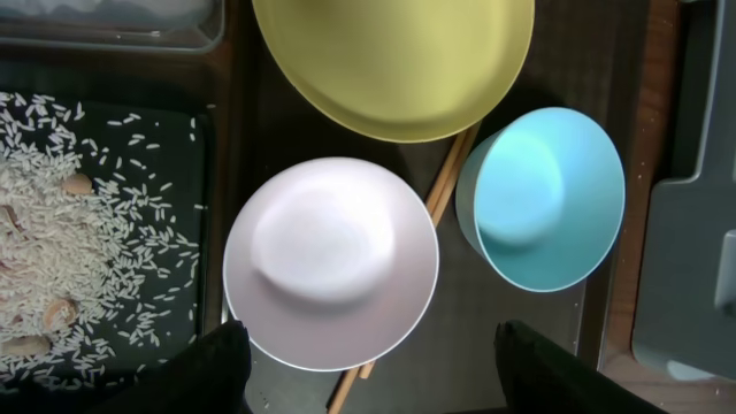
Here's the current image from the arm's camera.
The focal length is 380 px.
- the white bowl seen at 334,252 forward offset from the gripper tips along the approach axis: 0.141 m
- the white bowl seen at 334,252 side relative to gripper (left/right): left
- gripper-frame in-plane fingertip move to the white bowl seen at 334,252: 0.024 m left and 0.065 m down
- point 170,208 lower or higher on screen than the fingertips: higher
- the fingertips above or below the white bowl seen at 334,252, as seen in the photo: below
